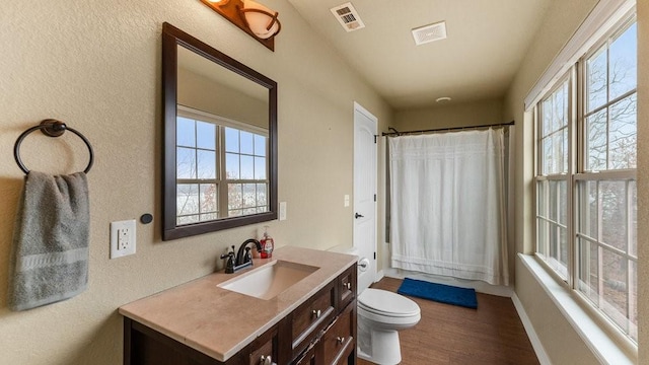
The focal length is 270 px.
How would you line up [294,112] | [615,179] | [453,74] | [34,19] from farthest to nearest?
[453,74] → [294,112] → [615,179] → [34,19]

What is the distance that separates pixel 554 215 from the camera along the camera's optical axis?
6.63 feet

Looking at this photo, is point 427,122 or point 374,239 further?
point 427,122

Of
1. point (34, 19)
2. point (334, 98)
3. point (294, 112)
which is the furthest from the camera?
point (334, 98)

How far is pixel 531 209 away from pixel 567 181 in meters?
0.91

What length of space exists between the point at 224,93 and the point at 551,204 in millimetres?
2432

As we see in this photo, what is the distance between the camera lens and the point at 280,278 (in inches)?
56.8

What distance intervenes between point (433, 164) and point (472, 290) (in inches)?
60.7

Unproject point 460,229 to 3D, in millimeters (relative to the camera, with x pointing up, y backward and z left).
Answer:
(-556, -3215, -1609)

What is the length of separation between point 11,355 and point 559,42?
2.79 metres

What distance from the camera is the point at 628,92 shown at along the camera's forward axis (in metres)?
1.13

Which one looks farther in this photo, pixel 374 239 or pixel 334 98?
pixel 374 239

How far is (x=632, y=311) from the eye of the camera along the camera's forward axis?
1096 millimetres

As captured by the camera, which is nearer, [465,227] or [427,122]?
[465,227]

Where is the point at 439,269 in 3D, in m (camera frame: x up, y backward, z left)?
(-1.06, -3.33, -1.40)

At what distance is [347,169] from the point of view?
2.68 meters

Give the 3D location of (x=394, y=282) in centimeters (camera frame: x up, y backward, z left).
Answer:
(-128, -348, -90)

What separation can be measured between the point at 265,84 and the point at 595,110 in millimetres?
1768

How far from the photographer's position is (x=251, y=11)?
1.39 metres

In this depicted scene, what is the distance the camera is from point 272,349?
0.88 metres

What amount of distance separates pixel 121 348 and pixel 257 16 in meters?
1.54

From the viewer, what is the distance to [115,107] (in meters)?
0.94

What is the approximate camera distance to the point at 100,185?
2.97 feet
